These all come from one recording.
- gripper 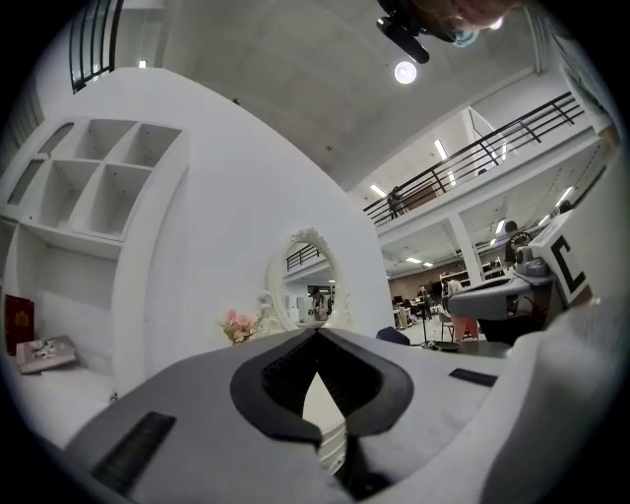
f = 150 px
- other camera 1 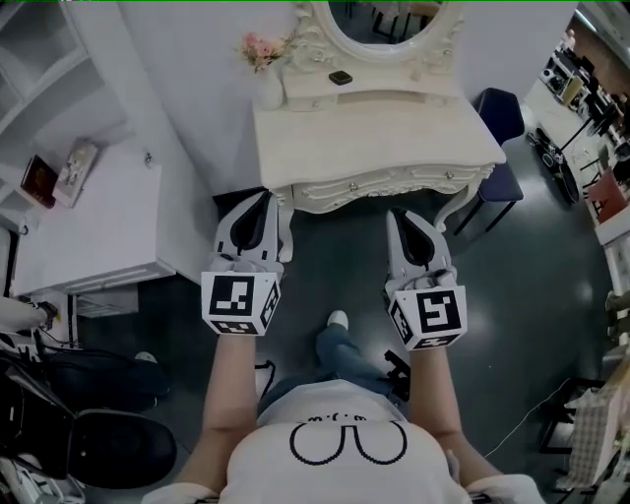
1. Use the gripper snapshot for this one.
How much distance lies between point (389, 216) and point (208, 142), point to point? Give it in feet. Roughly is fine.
13
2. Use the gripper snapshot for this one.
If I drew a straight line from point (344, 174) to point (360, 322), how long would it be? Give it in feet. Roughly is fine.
17
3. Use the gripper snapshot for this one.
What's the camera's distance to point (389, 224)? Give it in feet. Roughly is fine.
11
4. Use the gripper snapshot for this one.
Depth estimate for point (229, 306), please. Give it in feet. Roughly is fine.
2
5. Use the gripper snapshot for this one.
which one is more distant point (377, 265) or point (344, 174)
point (344, 174)
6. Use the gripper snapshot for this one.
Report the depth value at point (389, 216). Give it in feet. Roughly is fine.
12
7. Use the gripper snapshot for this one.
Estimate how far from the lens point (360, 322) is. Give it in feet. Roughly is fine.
3
